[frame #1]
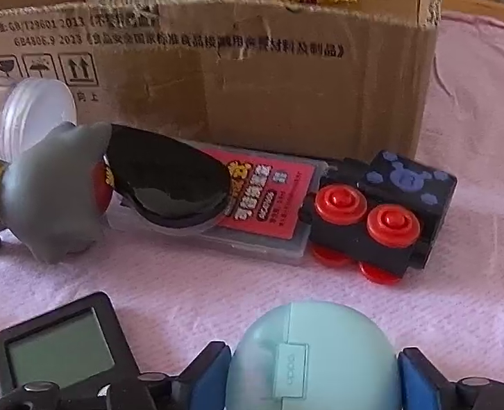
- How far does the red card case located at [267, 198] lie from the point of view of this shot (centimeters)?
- Maybe 22.1 centimeters.
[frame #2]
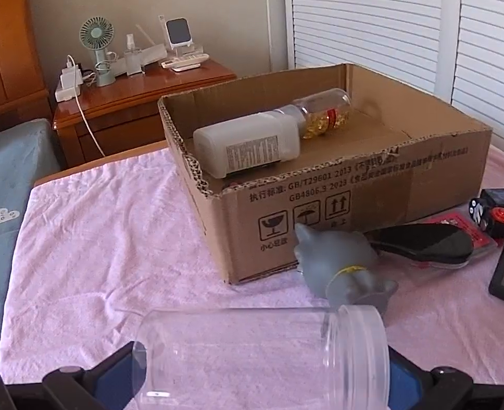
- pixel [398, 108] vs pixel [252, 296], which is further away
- Pixel [398, 108], I'd say.
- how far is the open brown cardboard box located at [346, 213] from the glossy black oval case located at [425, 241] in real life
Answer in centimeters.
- About 6.1 centimeters, straight-line.
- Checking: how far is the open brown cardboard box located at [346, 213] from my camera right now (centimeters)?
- It's roughly 27.1 centimeters from the lens.
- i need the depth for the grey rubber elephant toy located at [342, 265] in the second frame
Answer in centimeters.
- Around 22.8 centimeters.
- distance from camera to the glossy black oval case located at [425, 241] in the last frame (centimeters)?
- About 25.5 centimeters from the camera.
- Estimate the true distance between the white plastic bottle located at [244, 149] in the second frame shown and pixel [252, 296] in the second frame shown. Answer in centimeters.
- Approximately 13.7 centimeters.
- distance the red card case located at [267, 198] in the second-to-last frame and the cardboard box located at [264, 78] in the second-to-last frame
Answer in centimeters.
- Roughly 5.2 centimeters.
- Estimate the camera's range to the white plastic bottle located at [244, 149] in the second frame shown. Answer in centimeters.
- Looks like 33.9 centimeters.
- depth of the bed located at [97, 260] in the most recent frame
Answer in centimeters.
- Its depth is about 30.9 centimeters.
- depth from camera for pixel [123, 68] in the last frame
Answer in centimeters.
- Pixel [123, 68] in the last frame sits about 108.2 centimeters away.
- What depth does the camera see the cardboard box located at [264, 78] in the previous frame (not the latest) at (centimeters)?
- Looks like 22.0 centimeters.
